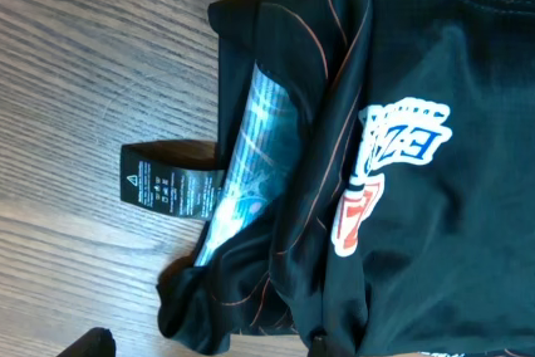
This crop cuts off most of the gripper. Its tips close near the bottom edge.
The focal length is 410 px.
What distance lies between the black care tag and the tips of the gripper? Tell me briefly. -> About 0.092 meters straight-line.
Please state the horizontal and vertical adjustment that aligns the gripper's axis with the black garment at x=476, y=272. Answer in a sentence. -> Move the gripper 0.118 meters to the right and 0.033 meters down.
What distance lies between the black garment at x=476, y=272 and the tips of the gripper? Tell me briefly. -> About 0.145 meters straight-line.
